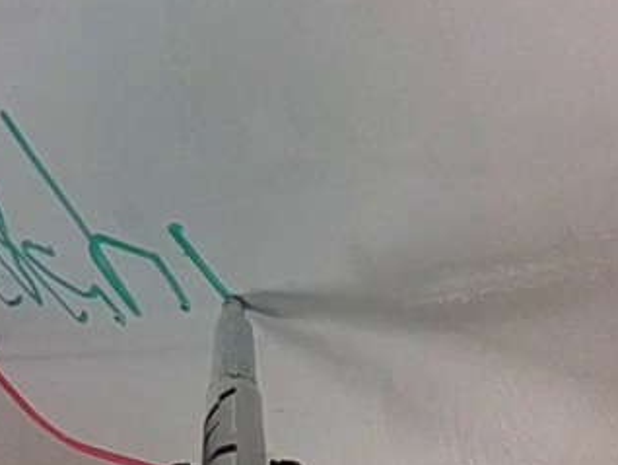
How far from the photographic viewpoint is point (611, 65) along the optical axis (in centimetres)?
7.8

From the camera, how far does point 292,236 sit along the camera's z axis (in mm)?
123

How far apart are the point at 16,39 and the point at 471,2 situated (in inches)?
3.35

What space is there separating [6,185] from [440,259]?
0.105 m

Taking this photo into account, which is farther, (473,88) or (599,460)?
(599,460)

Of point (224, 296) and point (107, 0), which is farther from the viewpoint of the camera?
point (224, 296)

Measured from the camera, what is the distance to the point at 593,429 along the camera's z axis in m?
0.127

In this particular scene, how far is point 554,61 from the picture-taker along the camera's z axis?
0.266ft

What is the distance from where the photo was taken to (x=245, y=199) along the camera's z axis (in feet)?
0.398

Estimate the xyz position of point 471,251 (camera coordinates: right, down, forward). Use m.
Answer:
(0.027, 0.004, 0.109)

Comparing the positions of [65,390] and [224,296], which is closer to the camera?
[224,296]

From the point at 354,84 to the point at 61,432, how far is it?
232 millimetres

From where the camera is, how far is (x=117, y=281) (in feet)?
0.525

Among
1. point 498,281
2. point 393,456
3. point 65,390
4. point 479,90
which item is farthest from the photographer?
point 65,390

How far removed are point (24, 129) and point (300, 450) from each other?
112 millimetres

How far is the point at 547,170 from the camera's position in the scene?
3.66 inches

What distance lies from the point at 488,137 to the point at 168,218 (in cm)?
6.9

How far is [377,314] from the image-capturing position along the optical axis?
12.9 centimetres

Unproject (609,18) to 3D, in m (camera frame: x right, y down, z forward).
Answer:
(0.038, -0.025, 0.074)

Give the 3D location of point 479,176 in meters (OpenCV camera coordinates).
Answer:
(0.025, -0.008, 0.098)

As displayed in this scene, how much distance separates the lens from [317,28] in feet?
0.300

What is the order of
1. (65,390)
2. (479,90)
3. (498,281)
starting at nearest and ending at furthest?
(479,90) → (498,281) → (65,390)

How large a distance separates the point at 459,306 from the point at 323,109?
0.044 m
